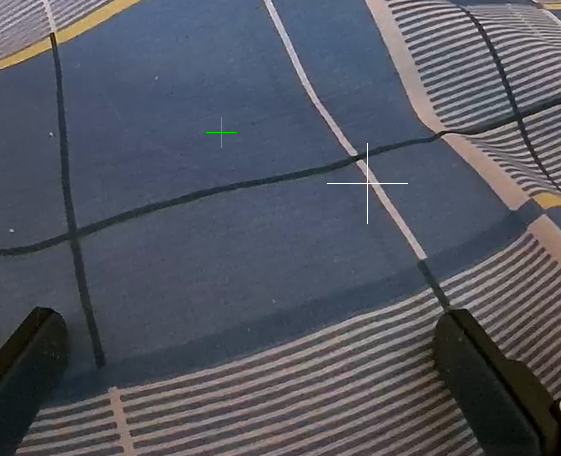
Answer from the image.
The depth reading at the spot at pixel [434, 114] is 16 centimetres.
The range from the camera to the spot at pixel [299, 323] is 11 centimetres.
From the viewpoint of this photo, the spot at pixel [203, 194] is 13 centimetres away.
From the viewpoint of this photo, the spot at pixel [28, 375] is 8 centimetres away.
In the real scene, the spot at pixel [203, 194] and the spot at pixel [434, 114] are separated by 9 centimetres, point to point.
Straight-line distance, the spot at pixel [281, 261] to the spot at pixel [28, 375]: 7 centimetres.
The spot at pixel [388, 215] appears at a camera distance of 13 centimetres.
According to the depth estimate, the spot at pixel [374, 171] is 14 centimetres from the camera.
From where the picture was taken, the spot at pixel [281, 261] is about 12 centimetres away.
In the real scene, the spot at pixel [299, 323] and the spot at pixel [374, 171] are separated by 6 centimetres, point to point.
